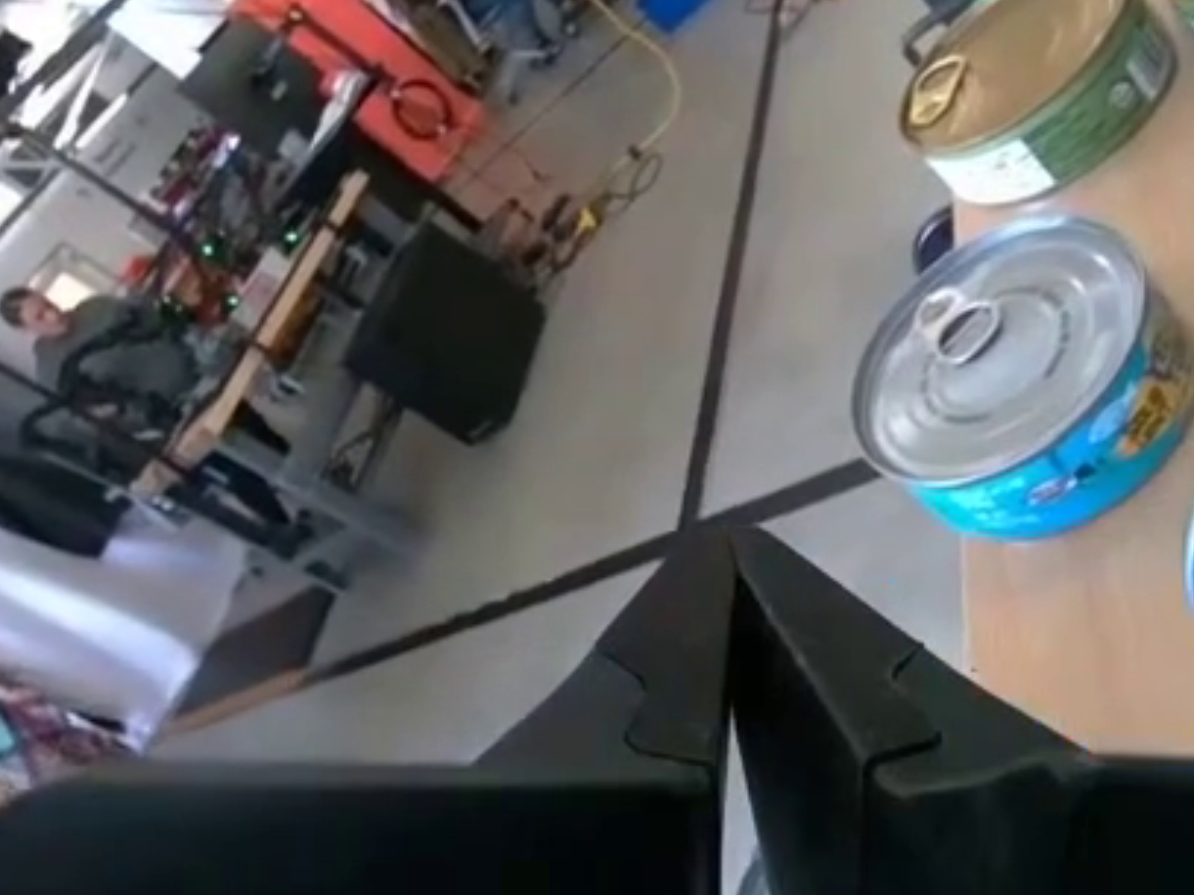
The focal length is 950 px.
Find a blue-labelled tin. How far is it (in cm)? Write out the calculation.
Pixel: (1031, 371)
Edges: (890, 473), (1158, 294)
Span in pixels = sqrt((1158 - 890)^2 + (473 - 294)^2) = 322 px
True span ≈ 7.6 cm
Distance = focal length * true span / span in pixels = 950 * 7.6 / 322 = 22.4 cm
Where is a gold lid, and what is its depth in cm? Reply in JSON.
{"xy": [1016, 48], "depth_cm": 31.4}
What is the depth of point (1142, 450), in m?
0.222
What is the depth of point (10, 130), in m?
3.607
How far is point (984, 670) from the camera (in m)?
0.232
